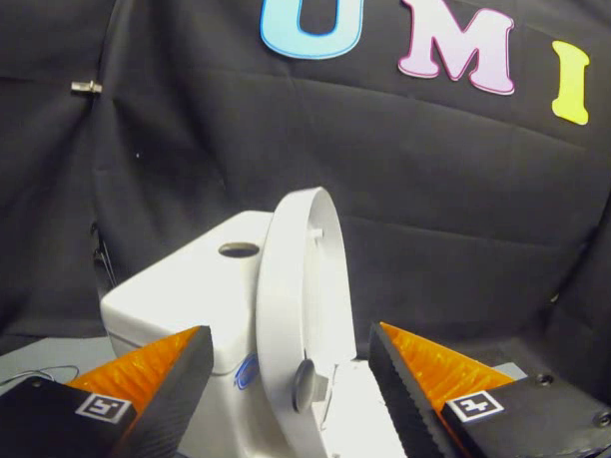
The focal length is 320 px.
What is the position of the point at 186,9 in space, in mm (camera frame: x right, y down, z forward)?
(-365, -750, 700)

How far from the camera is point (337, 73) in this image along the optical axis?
0.764 meters

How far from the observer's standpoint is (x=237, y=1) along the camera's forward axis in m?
0.705

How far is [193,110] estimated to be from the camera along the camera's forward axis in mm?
839

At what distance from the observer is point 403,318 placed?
1.049 m

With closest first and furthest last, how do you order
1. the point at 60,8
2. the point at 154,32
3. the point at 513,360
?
1. the point at 60,8
2. the point at 154,32
3. the point at 513,360

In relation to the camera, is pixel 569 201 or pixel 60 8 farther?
pixel 569 201

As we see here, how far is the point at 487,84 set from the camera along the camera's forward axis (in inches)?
28.06

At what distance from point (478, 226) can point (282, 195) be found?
1.974 ft

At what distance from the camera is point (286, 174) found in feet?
2.906

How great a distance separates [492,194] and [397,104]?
1.351ft

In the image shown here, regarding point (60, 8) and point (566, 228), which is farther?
point (566, 228)

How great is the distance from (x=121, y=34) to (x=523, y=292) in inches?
67.92

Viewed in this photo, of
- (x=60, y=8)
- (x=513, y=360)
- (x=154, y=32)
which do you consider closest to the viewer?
(x=60, y=8)

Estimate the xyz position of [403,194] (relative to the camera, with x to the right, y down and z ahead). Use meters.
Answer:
(0.276, -0.107, 0.868)

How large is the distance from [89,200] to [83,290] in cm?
36.9

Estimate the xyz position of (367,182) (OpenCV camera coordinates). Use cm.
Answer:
(17.3, -14.6, 86.9)

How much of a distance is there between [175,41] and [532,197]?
1231 mm

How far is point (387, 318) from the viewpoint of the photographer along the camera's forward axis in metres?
1.055

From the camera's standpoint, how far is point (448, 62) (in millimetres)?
709

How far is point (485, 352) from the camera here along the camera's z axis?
1128 mm

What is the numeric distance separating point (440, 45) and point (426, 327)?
3.480 feet
